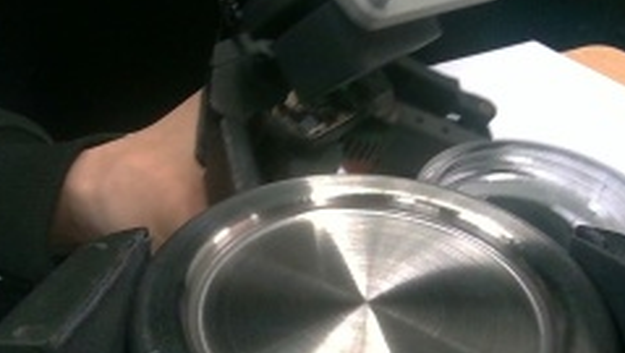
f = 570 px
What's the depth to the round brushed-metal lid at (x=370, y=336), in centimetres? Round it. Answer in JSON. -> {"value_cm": 8}
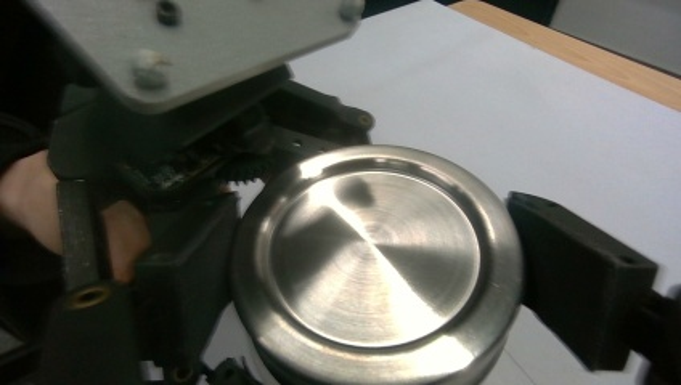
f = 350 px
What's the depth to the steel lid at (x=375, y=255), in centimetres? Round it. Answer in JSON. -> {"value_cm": 8}
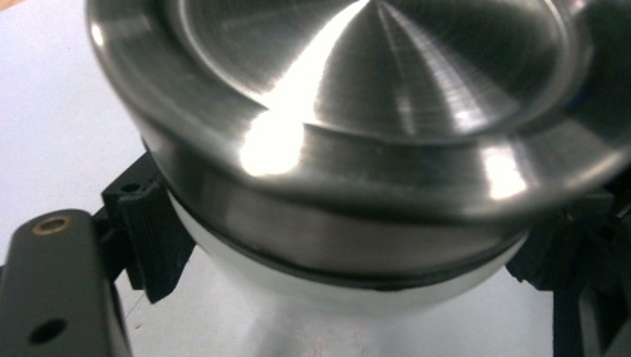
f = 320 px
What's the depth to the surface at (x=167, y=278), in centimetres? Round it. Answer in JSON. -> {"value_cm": 8}
